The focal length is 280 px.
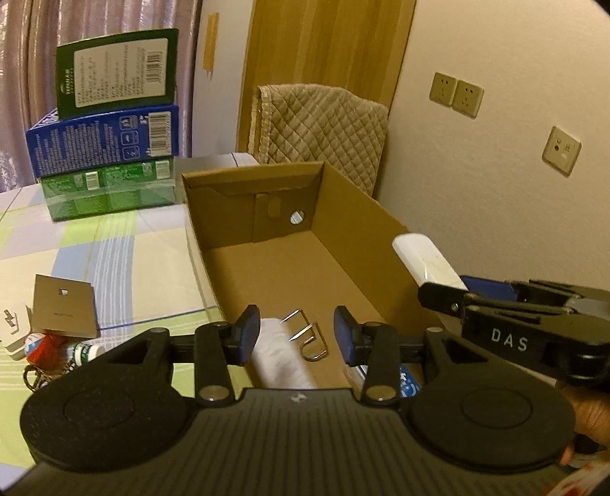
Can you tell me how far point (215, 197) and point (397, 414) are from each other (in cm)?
35.1

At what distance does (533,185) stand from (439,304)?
592mm

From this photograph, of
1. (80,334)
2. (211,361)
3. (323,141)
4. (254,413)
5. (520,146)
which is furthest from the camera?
(323,141)

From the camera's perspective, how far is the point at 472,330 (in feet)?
0.39

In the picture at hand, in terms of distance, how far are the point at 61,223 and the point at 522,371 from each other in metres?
0.61

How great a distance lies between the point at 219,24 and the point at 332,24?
1.314 ft

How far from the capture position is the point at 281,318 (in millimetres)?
344

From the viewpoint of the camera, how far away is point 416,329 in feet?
1.01

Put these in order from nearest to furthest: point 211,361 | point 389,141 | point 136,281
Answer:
1. point 211,361
2. point 136,281
3. point 389,141

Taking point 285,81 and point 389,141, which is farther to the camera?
point 389,141

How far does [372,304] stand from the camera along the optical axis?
14.92 inches

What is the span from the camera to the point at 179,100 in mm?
1214

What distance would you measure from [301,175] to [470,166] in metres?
0.53

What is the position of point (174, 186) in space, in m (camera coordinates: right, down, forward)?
(-0.218, -0.098, 0.460)

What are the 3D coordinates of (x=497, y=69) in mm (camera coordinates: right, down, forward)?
(500, -435, 486)

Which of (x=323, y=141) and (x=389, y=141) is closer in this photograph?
(x=323, y=141)

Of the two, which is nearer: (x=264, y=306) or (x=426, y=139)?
(x=264, y=306)

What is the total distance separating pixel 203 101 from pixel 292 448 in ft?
3.92

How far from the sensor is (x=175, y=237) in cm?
42.4

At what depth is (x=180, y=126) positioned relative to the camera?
129.7 cm

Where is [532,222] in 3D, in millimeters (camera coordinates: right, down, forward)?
(562, -48, 516)

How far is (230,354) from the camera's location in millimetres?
97

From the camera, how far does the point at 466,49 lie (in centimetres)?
54.1
